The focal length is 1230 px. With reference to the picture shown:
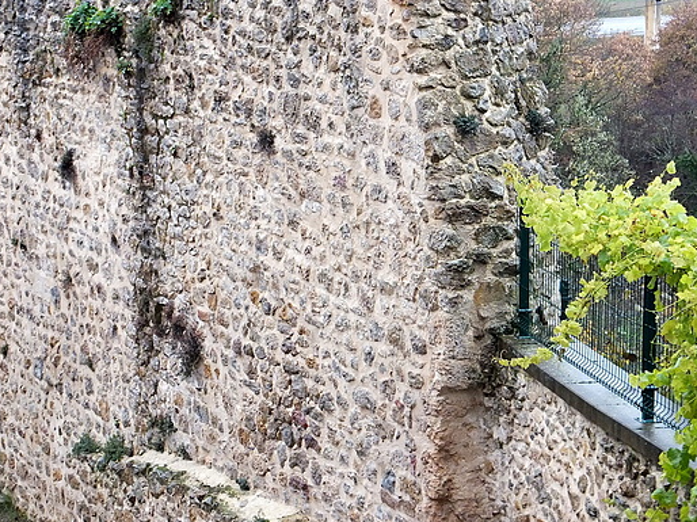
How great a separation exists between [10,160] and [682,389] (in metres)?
8.23

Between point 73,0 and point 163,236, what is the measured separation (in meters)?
2.16

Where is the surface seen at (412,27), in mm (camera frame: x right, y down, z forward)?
(292, -1055, 5570)

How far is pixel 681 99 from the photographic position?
904 inches

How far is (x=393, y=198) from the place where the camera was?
5.92 meters

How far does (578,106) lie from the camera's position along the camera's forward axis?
2061 centimetres

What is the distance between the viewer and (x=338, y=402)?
6540 millimetres

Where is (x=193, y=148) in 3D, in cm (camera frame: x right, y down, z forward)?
(-99, -72, 787)

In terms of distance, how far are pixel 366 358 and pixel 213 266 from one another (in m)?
1.84

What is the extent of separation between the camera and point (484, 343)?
5.74m

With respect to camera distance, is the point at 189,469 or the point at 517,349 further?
the point at 189,469

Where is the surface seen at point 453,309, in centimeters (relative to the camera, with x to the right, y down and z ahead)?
(49, 23, 568)

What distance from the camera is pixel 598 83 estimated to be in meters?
23.2

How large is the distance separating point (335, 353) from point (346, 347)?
0.12 m

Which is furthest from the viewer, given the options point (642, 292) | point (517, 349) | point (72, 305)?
point (72, 305)

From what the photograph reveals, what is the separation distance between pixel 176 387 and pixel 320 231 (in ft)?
7.56

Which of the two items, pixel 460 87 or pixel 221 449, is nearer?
pixel 460 87

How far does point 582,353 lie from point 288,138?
2.35 metres

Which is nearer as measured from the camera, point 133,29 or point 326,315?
point 326,315

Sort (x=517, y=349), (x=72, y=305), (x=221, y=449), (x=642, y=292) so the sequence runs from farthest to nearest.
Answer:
(x=72, y=305), (x=221, y=449), (x=517, y=349), (x=642, y=292)

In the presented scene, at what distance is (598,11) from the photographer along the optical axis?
95.1ft

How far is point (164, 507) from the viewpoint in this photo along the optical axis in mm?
8087

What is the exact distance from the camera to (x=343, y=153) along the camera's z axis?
20.6 ft
